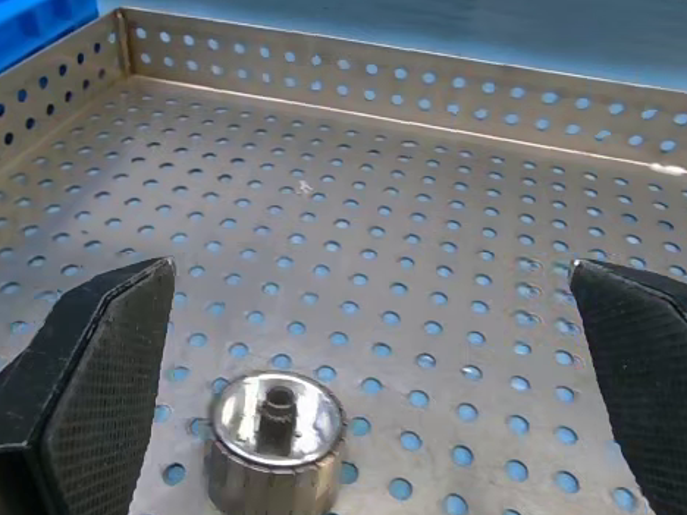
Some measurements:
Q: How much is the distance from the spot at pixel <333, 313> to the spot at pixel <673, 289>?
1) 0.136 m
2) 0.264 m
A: 1) 0.136 m
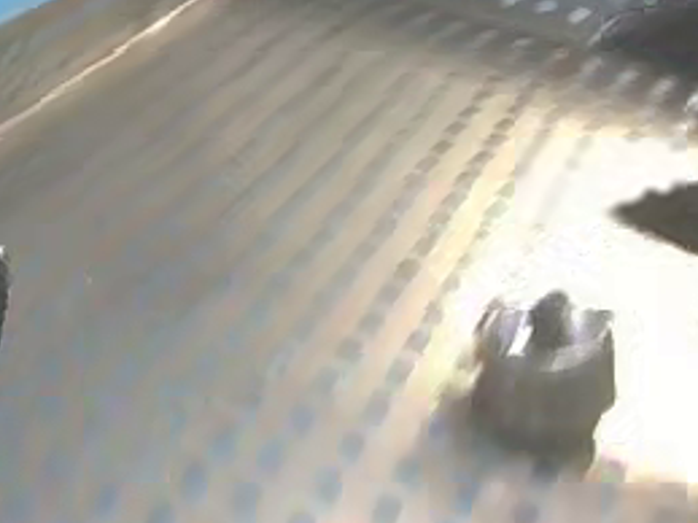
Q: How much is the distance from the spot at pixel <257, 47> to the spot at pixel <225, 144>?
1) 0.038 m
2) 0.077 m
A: 2) 0.077 m
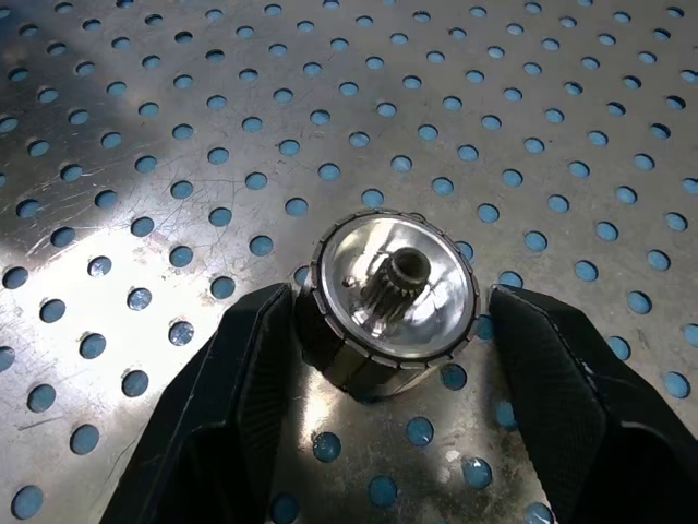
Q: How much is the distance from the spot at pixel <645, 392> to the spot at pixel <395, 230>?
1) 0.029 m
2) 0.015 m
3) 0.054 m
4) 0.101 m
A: 3) 0.054 m
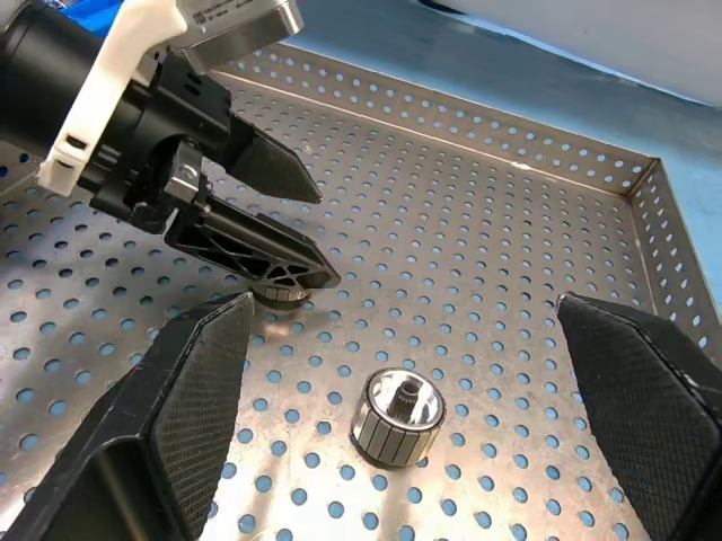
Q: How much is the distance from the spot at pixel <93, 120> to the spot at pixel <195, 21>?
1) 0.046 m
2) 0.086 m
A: 1) 0.046 m
